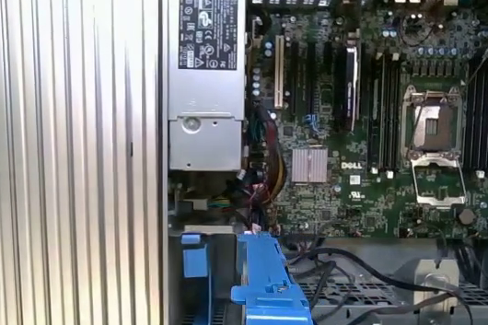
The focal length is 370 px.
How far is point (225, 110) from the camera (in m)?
0.321
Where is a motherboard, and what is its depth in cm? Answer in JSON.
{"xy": [381, 100], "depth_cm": 46.3}
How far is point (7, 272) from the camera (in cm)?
51.9
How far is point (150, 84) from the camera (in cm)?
49.8
